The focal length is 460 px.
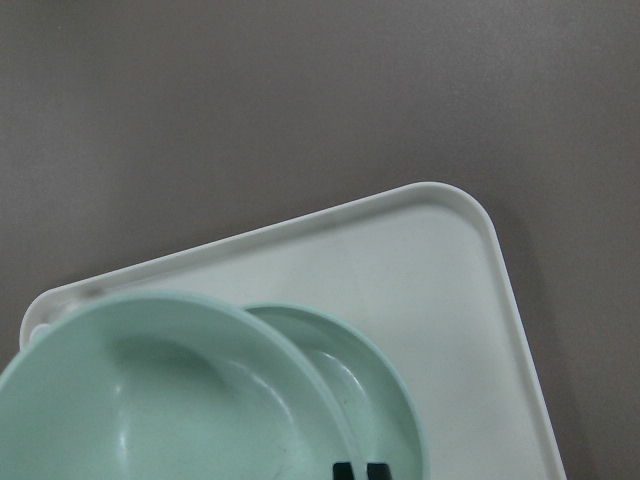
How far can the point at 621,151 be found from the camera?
0.749ft

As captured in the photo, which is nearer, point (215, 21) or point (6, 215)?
point (215, 21)

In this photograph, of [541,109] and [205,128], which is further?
[205,128]

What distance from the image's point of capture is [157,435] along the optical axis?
0.196m

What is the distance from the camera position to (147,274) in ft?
0.963

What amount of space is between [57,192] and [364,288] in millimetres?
225

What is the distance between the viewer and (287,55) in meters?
0.279

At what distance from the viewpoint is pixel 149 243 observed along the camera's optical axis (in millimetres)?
298

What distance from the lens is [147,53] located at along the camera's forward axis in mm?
307

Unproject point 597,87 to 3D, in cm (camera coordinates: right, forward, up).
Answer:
(13.9, 23.3, 7.6)

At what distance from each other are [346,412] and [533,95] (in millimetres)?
190

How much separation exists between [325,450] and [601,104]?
21.3cm

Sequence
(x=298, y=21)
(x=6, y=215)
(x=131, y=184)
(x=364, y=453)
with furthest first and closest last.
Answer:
(x=6, y=215), (x=131, y=184), (x=298, y=21), (x=364, y=453)

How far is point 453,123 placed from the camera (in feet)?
0.823

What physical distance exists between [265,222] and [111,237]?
0.110 m

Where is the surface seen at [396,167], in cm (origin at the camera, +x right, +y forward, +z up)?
(4.2, 25.8, 4.0)

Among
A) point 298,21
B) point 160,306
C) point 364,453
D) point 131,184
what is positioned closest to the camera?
point 160,306

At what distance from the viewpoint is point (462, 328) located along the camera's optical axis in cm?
24.1

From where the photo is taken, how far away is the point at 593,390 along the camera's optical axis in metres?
0.226

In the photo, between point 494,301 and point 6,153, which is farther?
point 6,153

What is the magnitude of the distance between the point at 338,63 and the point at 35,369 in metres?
0.217

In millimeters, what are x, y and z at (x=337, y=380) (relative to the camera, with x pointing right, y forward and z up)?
(8, 242, -74)

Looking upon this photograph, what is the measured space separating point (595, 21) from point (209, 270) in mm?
251
